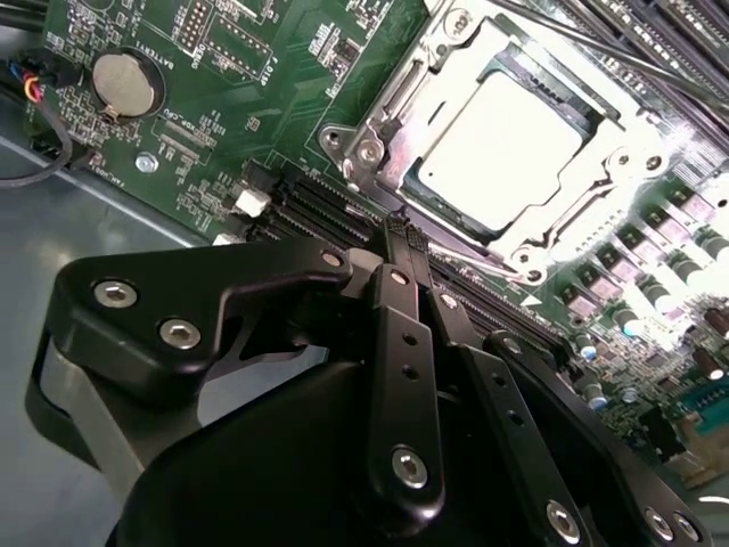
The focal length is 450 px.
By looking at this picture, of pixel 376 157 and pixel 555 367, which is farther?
pixel 555 367

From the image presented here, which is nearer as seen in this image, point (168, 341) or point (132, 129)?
point (168, 341)

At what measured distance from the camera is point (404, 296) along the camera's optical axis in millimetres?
113

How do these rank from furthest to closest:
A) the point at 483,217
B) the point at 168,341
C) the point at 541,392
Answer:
the point at 483,217, the point at 541,392, the point at 168,341

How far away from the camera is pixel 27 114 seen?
15.9 centimetres

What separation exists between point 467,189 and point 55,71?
13.8 centimetres

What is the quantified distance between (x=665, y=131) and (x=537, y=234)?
0.169 feet

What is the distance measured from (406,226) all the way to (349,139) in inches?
1.40

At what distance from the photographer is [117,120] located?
0.151 m

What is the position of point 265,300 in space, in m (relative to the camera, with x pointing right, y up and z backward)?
(-0.021, -0.006, -0.095)

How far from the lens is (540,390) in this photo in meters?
0.104

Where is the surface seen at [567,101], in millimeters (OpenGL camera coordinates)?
(65, 54, -141)

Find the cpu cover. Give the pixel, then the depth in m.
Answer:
(632, 154), 0.146 m

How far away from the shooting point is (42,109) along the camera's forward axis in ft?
0.457

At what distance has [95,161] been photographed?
0.166 metres

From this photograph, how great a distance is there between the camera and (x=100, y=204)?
16.5cm

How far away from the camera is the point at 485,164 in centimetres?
14.9

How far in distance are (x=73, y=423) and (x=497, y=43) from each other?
13.9 centimetres
